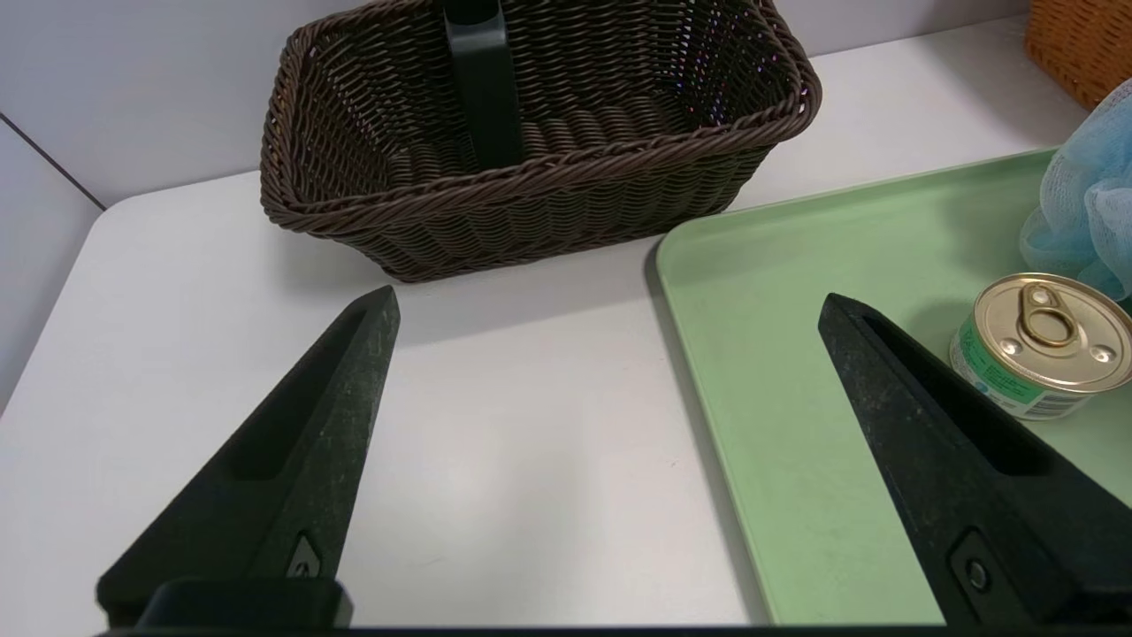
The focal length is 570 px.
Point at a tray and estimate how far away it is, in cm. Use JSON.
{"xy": [839, 265], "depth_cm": 34.3}
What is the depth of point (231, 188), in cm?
46.8
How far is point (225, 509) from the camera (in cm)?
6.7
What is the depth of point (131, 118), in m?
0.427
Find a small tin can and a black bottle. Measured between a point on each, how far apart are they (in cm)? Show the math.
Small tin can: pixel (1044, 342), depth ~ 26.0 cm
Black bottle: pixel (481, 88), depth ~ 34.7 cm
Difference across the image ~ 31.2 cm
Depth difference = 34.7 - 26.0 = 8.7 cm
Distance = sqrt(difference across the image**2 + depth difference**2) = sqrt(31.2**2 + 8.7**2) = 32.4 cm
